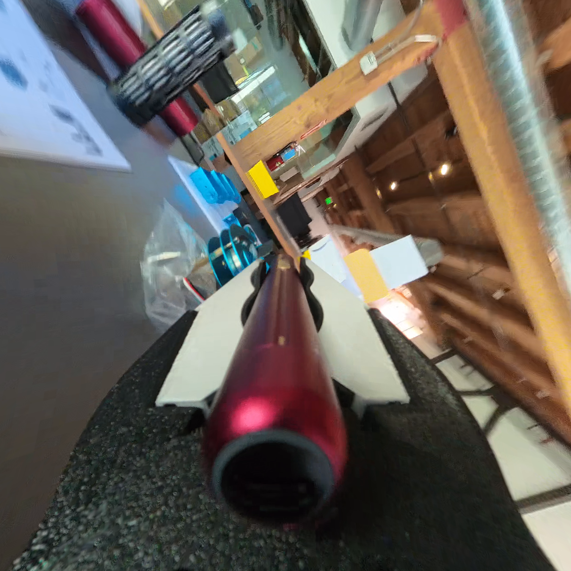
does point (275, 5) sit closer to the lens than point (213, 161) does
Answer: No.
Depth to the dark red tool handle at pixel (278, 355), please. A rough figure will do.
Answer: 5 cm.
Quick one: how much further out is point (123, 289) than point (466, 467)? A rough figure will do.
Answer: 13 cm.
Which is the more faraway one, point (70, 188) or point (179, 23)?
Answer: Point (179, 23).
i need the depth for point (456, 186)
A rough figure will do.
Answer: 411 cm.
